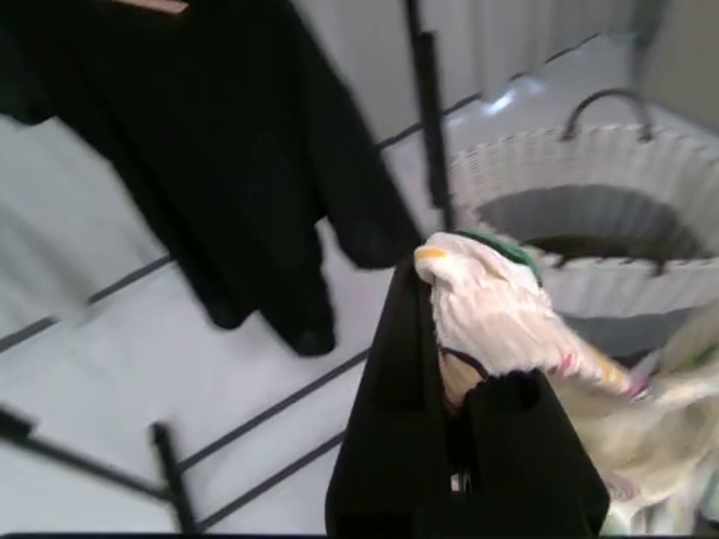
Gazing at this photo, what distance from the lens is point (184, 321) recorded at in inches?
52.73

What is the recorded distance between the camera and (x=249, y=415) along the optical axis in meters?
1.136

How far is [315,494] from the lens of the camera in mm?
1002

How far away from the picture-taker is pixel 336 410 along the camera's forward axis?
1.100 metres

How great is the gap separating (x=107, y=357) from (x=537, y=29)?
159.1 cm

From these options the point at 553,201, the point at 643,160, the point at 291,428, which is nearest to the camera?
the point at 643,160

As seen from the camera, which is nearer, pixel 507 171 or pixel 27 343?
pixel 507 171

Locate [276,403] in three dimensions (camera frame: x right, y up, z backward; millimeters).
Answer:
(-189, -310, -1139)

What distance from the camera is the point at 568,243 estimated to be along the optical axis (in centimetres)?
105.2

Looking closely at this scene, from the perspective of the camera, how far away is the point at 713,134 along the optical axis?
1.356 m

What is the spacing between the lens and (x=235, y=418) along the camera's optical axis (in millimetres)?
1142

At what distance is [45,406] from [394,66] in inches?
51.07

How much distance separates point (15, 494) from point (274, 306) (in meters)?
0.916

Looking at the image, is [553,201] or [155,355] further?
[155,355]

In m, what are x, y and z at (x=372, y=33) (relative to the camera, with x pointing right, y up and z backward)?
(0.036, 0.632, -1.306)

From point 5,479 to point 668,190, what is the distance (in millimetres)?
1543

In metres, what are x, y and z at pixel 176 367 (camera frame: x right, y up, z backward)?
(-0.459, -0.248, -1.257)

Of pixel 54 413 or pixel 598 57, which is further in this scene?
pixel 598 57

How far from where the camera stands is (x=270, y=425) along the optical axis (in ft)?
3.644

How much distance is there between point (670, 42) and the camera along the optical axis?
1.349 m

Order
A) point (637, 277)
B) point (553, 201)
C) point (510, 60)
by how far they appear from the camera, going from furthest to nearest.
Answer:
point (510, 60) > point (553, 201) > point (637, 277)

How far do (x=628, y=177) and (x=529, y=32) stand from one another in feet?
2.825

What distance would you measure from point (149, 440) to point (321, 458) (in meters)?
0.418
